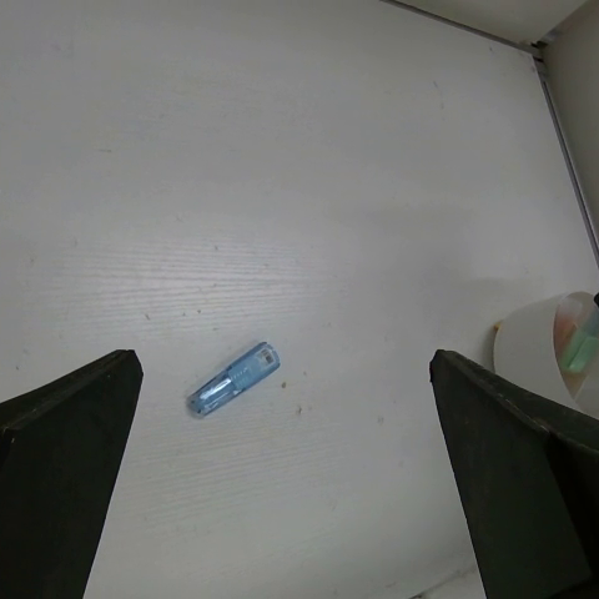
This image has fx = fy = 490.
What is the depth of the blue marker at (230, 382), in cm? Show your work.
True span ~ 8.5 cm
Edges: (192, 410), (275, 351)
Span in the image = sqrt((275 - 192)**2 + (410 - 351)**2) = 102 px
Distance = focal length * true span / span in the image = 490 * 8.5 / 102 = 40.8 cm
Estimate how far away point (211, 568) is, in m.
0.365
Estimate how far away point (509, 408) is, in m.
0.096
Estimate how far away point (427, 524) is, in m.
0.469
